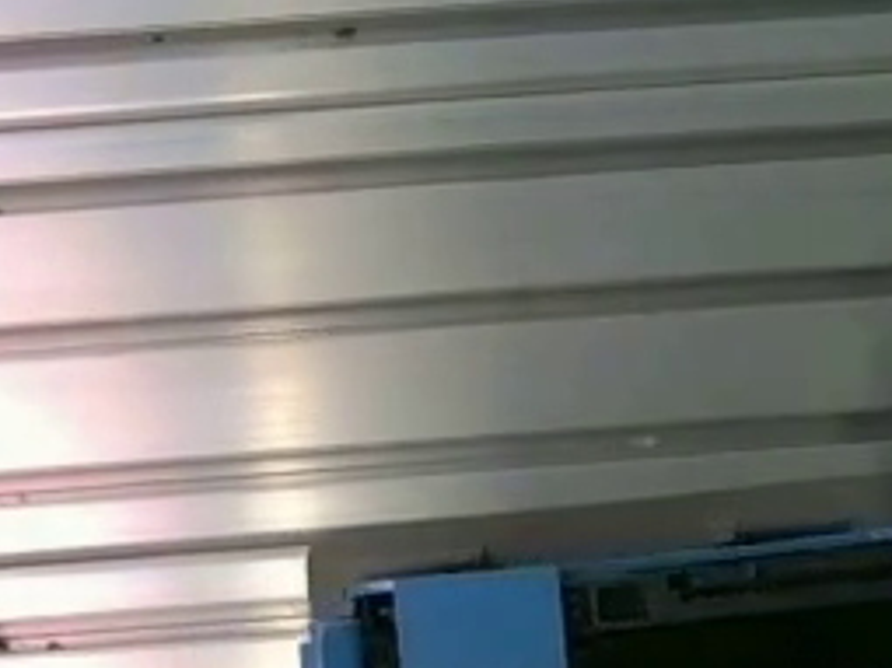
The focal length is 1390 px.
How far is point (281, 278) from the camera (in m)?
0.381
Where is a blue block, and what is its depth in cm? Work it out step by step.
Location: (480, 631)
Edges: (401, 648), (565, 634)
Span in the image = sqrt((565 - 401)**2 + (648 - 634)**2) = 165 px
Real span ~ 2.6 cm
Depth = focal length * real span / span in the image = 1390 * 2.6 / 165 = 21.9 cm
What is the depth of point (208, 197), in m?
0.383
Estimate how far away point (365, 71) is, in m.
0.385
